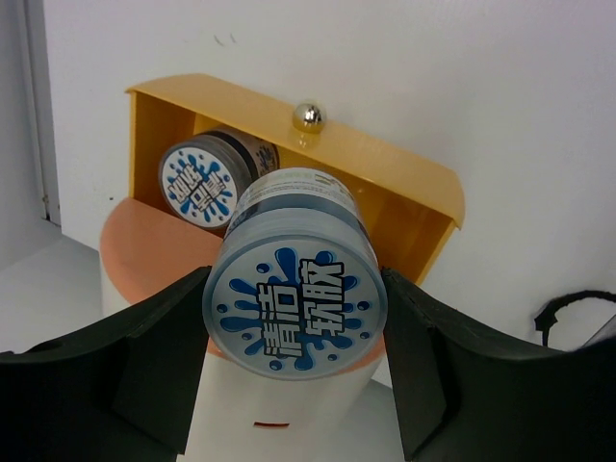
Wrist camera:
deeper object, pixel (579, 158) vs pixel (372, 340): pixel (579, 158)
pixel (375, 100) range from camera (mm): 359
true distance pixel (18, 96) to pixel (154, 53) (mm): 241
